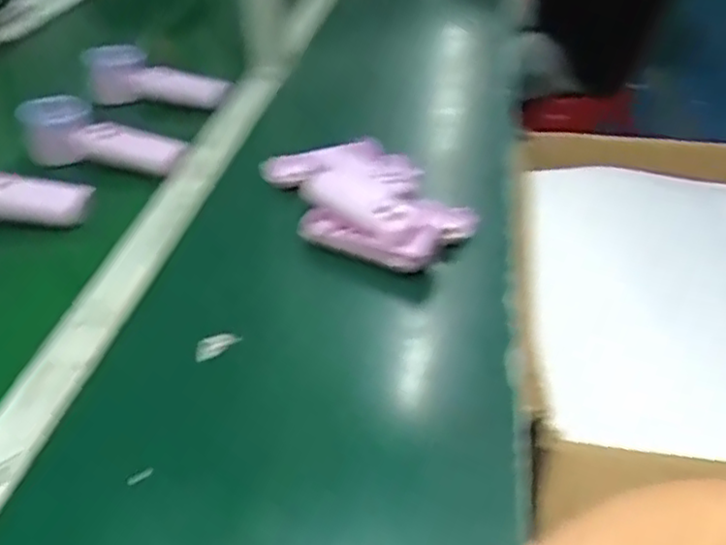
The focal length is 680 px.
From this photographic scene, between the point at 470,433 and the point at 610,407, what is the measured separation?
31.1cm

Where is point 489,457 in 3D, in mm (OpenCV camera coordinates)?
(141, 206, 763)

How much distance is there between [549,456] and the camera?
0.440 m

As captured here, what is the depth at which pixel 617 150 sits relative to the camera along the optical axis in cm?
76.4

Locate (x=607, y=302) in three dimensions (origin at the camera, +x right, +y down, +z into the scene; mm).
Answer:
(318, 39, 901)

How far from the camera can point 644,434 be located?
98.5 centimetres

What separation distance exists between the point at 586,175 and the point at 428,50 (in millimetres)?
979

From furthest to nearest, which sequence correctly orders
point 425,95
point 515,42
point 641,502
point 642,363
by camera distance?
1. point 425,95
2. point 515,42
3. point 642,363
4. point 641,502

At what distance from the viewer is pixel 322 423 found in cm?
77.8

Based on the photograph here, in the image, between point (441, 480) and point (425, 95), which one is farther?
point (425, 95)

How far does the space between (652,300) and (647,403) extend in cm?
17.4

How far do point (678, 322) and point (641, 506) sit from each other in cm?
65.0

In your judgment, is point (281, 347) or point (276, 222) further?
point (281, 347)

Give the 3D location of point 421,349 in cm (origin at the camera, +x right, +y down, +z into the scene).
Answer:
(6.0, 8.0, 70.5)

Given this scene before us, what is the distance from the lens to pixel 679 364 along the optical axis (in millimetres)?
916

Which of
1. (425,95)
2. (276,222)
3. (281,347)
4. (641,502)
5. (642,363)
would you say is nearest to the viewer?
(641,502)

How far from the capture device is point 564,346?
37.31 inches

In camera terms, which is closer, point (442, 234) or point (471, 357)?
point (442, 234)

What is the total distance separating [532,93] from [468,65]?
283 mm

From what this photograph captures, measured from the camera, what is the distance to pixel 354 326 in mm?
709

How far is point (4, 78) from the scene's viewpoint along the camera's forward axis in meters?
0.965

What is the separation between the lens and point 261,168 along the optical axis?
66.6cm

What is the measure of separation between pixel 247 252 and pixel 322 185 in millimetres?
130
